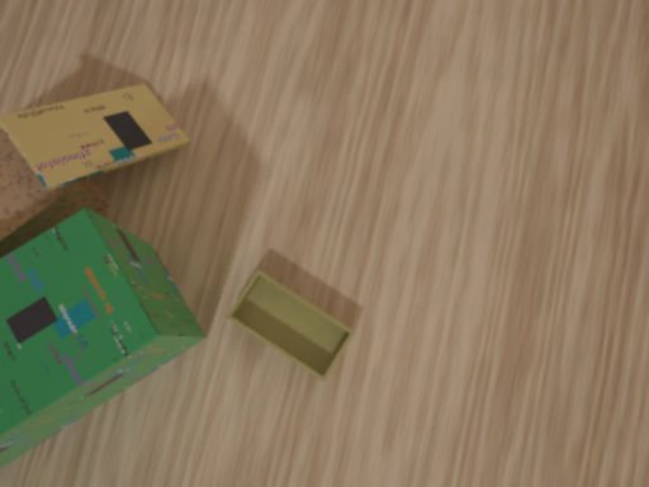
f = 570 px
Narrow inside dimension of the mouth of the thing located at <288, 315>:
0.031 metres
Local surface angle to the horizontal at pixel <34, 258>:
0°
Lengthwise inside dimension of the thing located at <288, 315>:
0.068 metres
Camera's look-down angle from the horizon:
80°
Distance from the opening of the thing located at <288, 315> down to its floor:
0.014 metres
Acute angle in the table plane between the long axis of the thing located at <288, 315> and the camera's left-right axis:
33°
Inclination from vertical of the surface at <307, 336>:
90°
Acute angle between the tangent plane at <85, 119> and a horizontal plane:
38°
